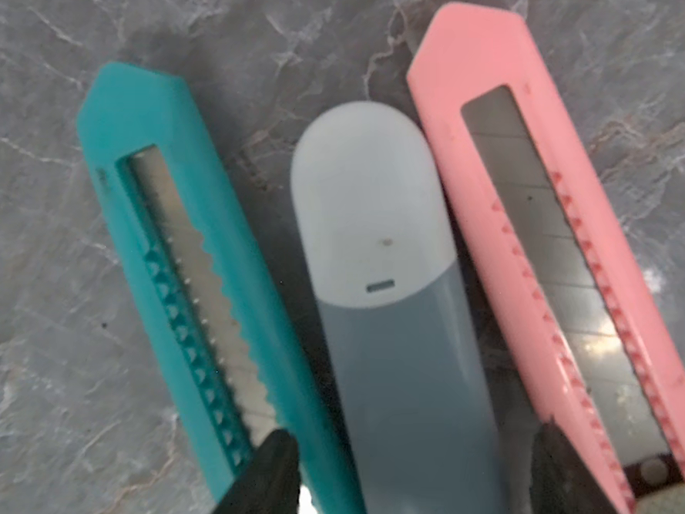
Tell me how far it is between the teal art knife at column 169, row 213 and pixel column 422, row 52. (Unit: centimetres) Leave out the unit. Answer: 5.7
Can you tell how far pixel column 422, row 52 is from the camera? (Unit: centimetres) Leave out the unit. Answer: 9.2
From the camera, how far is pixel column 174, row 7? (Unit: centimetres) Leave out the unit. Answer: 10.5
Along the viewing direction, how far away is the teal art knife at column 169, row 213? (Unit: centimetres) Leave out the unit. Answer: 10.7
Tell me the distance from the camera to pixel column 634, row 372. (Unit: centimetres) Leave out the unit. Answer: 9.8
What is the direct line distance between pixel column 321, row 55 and pixel column 174, row 7? (Unit: centimetres) Leave out the unit. Answer: 3.2
